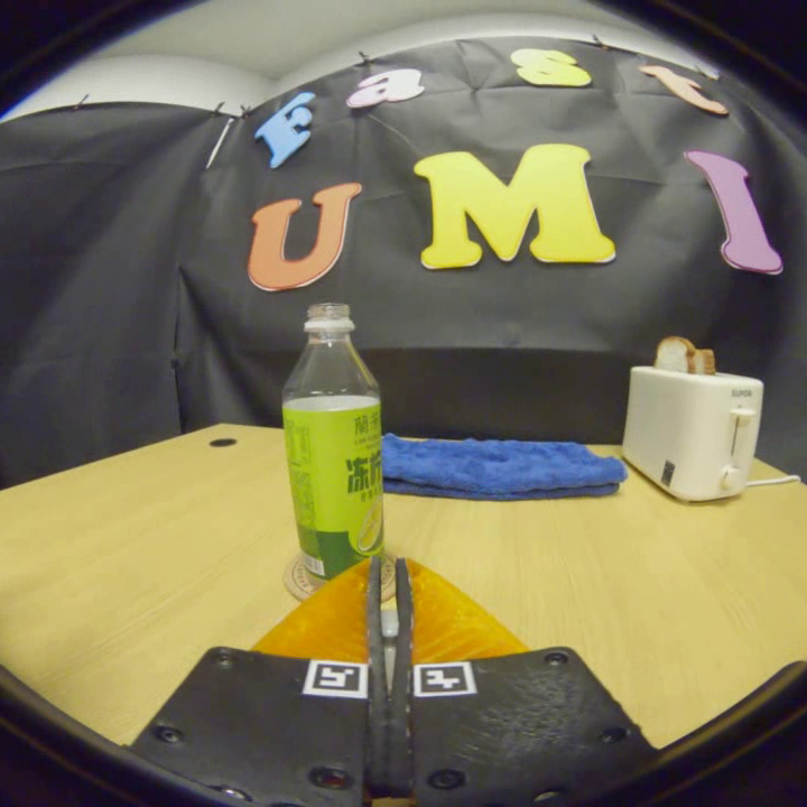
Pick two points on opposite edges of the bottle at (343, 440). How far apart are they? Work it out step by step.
Physical span ~ 5.6 cm
Opposite edges: (286, 444), (380, 438)
Apparent span = sqrt((380 - 286)**2 + (444 - 438)**2) = 94 px
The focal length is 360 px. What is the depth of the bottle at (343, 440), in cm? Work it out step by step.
Distance from the camera = focal length * physical span / apparent span = 360 * 5.6 / 94 = 21.4 cm
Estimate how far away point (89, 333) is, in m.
0.722
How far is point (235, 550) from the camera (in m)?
0.278
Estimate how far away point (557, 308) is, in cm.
53.5
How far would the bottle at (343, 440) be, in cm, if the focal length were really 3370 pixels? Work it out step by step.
Distance from the camera = focal length * physical span / apparent span = 3370 * 5.6 / 94 = 200.8 cm
